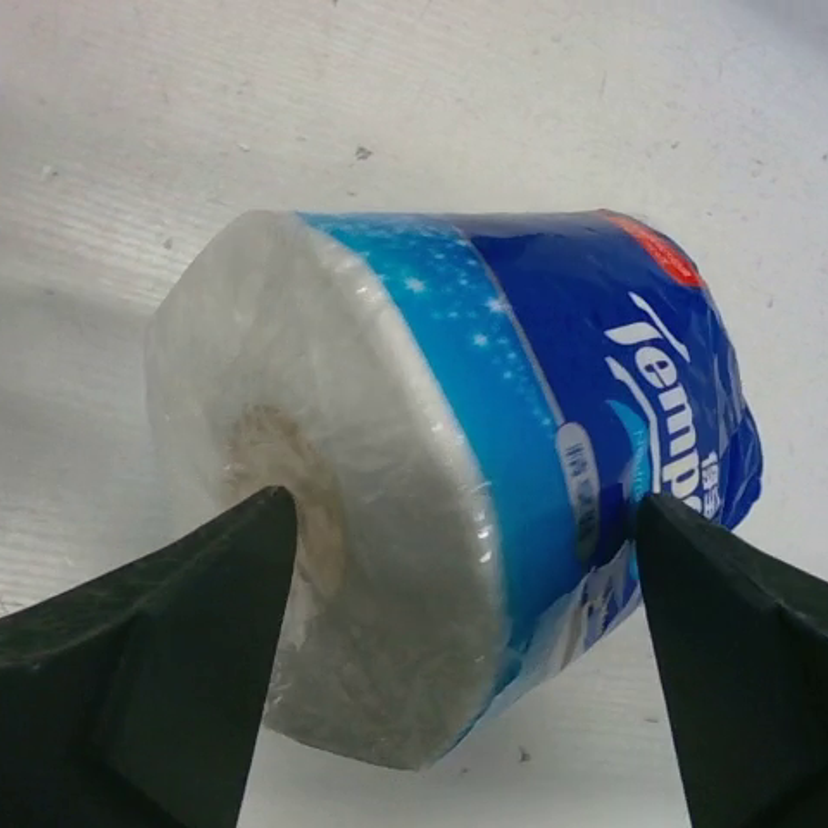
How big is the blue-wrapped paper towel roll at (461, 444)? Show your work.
Actual span ≈ 9.2 cm
Edge pixels: (364, 214), (557, 670)
Span in the image = √((557 - 364)² + (670 - 214)²) = 495 px
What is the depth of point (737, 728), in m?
0.09
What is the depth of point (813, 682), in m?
0.07
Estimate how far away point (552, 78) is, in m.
0.27
